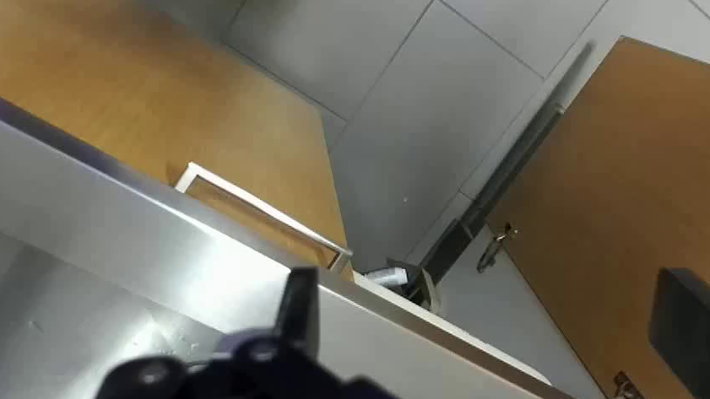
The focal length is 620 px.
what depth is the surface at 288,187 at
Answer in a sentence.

The scene depth at the surface at 288,187 is 73.2 centimetres.

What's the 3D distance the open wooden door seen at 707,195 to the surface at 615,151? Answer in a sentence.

Going straight from the open wooden door seen at 707,195 to the surface at 615,151 covers 23.6 centimetres.

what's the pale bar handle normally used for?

pulling something open or shut

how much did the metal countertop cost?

Can't tell the countertop's price from a photo.

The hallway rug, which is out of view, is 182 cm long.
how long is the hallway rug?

182 cm

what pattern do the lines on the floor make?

a grid of large tiles

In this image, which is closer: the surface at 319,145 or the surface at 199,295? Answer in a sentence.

Between the surface at 319,145 and the surface at 199,295, the one that comes first in depth is the surface at 199,295.

